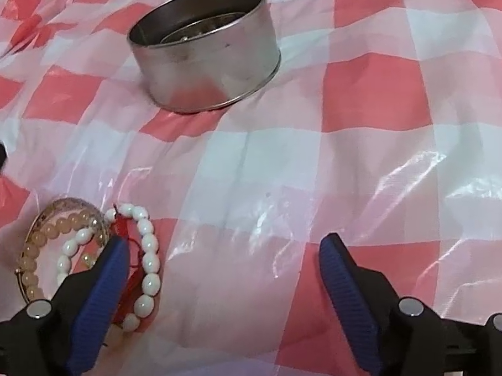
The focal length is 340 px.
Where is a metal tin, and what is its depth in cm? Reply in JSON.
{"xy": [205, 49], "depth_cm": 18.2}
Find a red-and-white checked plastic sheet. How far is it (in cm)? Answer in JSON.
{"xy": [460, 109], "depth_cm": 13.5}
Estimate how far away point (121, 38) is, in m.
0.28
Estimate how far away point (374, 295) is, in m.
0.08
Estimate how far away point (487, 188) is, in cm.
11.1
